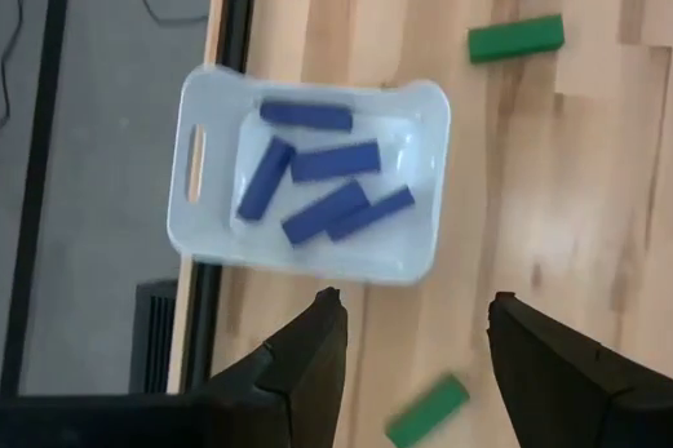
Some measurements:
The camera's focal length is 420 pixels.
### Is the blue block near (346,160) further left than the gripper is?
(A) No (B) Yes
(B) Yes

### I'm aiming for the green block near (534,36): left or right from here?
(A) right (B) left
(A) right

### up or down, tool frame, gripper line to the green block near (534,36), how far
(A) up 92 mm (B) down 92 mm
(A) up 92 mm

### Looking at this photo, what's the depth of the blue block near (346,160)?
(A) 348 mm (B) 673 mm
(A) 348 mm

